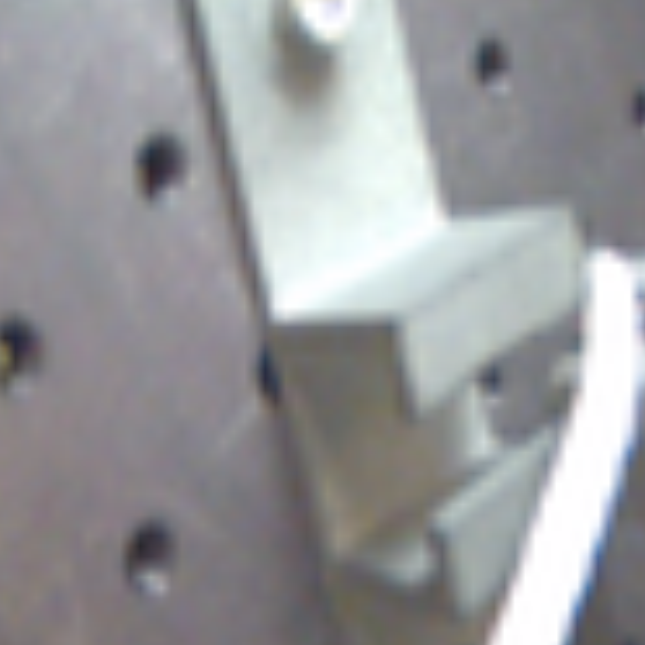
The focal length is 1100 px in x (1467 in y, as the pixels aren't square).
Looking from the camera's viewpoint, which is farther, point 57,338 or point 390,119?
point 390,119

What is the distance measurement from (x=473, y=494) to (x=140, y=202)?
0.149 ft

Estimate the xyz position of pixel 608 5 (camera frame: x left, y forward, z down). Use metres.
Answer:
(-0.046, 0.170, -0.039)

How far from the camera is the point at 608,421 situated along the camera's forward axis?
112mm

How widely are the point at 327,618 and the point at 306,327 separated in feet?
0.101

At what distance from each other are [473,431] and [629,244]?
44 millimetres

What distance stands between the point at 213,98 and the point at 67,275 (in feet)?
0.078

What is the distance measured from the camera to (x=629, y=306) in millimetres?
122

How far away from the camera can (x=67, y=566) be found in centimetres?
11.9

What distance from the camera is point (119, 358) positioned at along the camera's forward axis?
124 mm

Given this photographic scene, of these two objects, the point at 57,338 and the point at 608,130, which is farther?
the point at 608,130

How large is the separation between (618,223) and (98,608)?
0.095 m

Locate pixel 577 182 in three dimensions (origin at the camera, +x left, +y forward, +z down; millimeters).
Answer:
(-39, 165, -16)

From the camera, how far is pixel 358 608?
0.138 metres

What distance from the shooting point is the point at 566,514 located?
107mm

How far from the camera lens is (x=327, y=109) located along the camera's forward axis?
13.6cm

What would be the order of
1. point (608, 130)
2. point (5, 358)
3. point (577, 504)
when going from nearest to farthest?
point (577, 504)
point (5, 358)
point (608, 130)

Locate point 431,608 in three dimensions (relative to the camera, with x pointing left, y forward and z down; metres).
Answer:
(-0.012, 0.120, 0.024)

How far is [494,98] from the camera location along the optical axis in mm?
156

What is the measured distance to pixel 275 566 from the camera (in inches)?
5.30

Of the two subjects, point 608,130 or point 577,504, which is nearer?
point 577,504

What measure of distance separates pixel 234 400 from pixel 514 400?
0.152ft

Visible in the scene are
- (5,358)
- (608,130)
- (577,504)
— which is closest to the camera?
(577,504)
